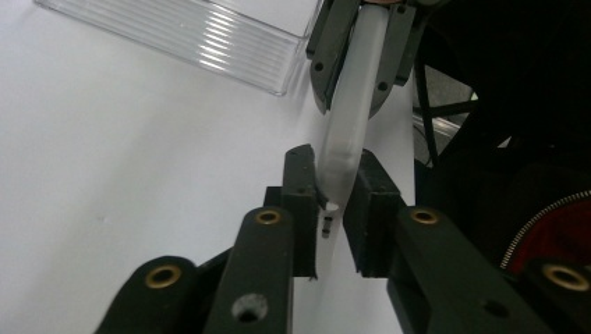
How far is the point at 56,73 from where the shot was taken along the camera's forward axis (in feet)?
0.822

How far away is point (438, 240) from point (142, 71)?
0.957 ft

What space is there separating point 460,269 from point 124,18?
1.176 feet

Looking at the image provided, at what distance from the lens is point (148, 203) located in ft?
0.726

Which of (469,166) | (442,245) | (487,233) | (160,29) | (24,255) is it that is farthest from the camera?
(469,166)

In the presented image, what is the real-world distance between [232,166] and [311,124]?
95mm

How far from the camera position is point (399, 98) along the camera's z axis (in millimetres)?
367

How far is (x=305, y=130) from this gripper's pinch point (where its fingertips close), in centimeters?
19.2

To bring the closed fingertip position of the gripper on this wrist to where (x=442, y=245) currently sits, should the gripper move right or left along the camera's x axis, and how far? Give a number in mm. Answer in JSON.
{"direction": "right", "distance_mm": 21}

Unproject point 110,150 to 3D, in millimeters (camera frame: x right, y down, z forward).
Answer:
(-143, -13, 232)

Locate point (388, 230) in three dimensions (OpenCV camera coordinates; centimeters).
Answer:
(2.5, 1.7, 8.1)

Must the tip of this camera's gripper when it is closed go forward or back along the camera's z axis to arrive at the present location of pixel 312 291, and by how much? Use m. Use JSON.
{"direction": "forward", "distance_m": 0.114}

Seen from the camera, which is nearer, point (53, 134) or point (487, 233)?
point (53, 134)

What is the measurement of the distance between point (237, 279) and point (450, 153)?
0.388m

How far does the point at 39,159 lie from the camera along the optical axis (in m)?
0.214

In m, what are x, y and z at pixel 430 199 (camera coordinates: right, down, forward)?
(0.142, 0.034, 0.320)

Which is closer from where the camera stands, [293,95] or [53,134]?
[53,134]

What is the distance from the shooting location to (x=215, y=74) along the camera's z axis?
0.301 metres

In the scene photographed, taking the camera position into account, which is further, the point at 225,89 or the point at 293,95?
the point at 293,95

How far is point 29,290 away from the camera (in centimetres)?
17.7

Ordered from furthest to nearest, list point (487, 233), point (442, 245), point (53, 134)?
point (487, 233) > point (53, 134) > point (442, 245)

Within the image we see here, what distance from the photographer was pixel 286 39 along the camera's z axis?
1.170 feet

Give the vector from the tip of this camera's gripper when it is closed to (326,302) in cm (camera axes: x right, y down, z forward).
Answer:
(1.3, 9.9, 11.3)

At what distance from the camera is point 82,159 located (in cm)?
22.3

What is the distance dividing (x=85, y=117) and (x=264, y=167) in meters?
0.148

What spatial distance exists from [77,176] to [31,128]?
0.053 metres

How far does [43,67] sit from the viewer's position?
25.0 cm
